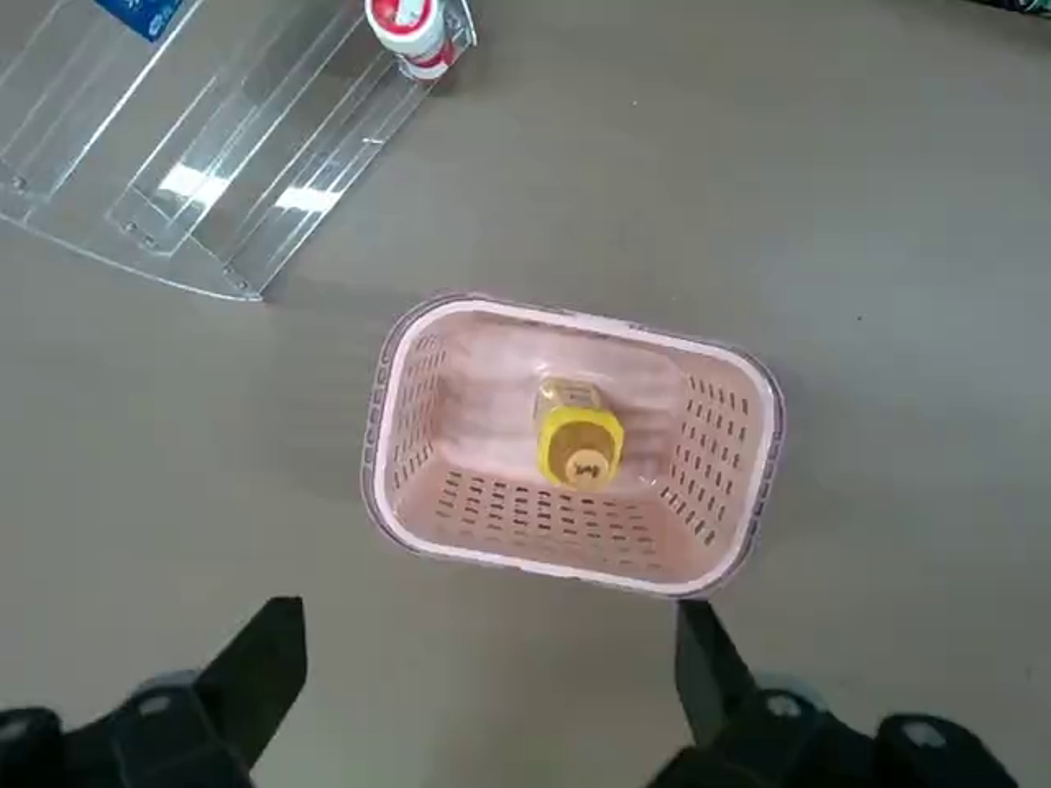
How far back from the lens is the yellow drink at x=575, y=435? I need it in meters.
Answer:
Around 0.448 meters.
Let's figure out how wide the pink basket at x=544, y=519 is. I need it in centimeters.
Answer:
About 19.1 centimeters.
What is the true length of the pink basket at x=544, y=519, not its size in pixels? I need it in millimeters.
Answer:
Roughly 303 millimeters.
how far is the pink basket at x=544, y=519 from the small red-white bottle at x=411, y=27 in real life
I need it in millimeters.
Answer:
Roughly 394 millimeters in a straight line.
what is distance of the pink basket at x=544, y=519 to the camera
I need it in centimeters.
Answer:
Somewhere near 53.4 centimeters.
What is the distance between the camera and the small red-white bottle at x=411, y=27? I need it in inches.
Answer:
About 18.4 inches.
